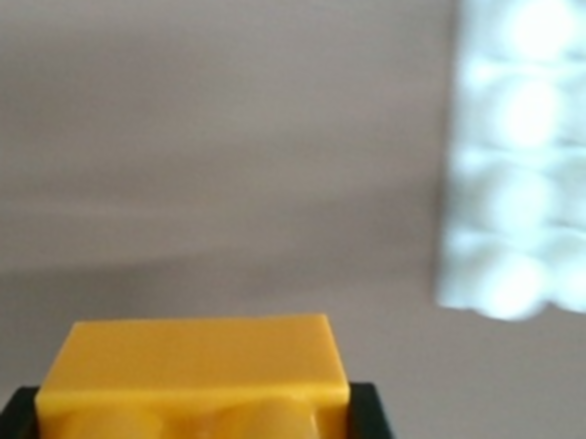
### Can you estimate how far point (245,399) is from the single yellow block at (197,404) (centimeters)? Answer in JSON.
{"value_cm": 0.9}

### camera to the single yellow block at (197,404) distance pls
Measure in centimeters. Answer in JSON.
{"value_cm": 14.4}

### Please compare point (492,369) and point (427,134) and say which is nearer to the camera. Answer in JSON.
{"value": "point (427,134)"}

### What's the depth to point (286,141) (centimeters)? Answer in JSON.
{"value_cm": 25.1}

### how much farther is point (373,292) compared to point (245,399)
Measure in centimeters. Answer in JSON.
{"value_cm": 13.6}

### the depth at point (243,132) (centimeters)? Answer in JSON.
{"value_cm": 24.6}

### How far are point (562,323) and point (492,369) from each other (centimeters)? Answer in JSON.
{"value_cm": 3.5}

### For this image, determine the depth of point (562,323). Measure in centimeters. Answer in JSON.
{"value_cm": 30.8}

